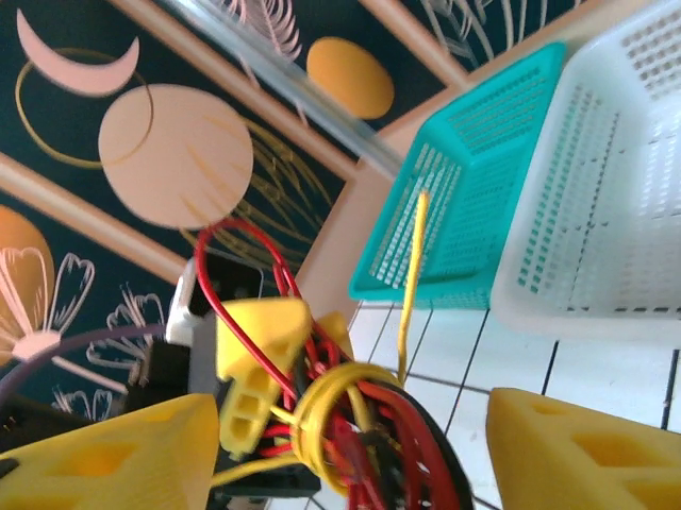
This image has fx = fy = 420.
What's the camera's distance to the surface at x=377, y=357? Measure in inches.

Close to 25.1 inches.

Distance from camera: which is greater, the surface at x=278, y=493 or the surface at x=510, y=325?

I'd go with the surface at x=510, y=325.

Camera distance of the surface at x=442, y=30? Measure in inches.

I'd estimate 23.6 inches.

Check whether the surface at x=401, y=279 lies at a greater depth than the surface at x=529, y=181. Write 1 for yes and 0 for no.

1

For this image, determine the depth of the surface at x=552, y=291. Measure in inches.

Looks like 14.4 inches.

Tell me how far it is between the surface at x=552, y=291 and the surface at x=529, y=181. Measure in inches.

Approximately 4.3 inches.

